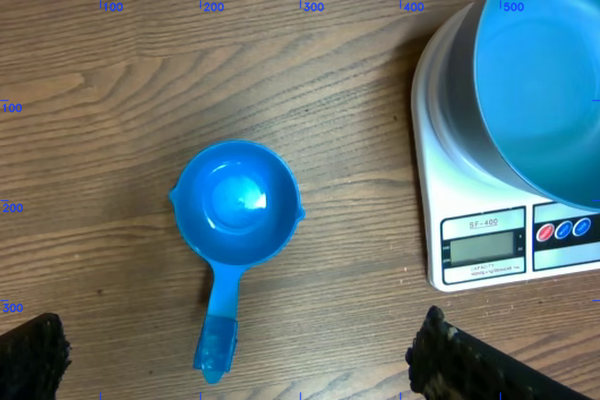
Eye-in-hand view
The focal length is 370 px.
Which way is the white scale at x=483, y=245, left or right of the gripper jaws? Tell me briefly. Right for the white scale at x=483, y=245.
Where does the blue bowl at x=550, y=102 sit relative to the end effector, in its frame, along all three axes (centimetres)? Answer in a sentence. Travel 21.9 centimeters to the right, 2.3 centimeters up and 19.6 centimeters forward.
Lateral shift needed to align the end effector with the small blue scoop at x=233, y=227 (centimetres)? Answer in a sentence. I'd say 0.9 centimeters to the left.
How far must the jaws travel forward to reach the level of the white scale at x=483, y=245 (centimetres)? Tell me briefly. Around 17.4 centimeters forward.
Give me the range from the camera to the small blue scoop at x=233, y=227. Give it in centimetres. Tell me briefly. About 29.8 centimeters from the camera.
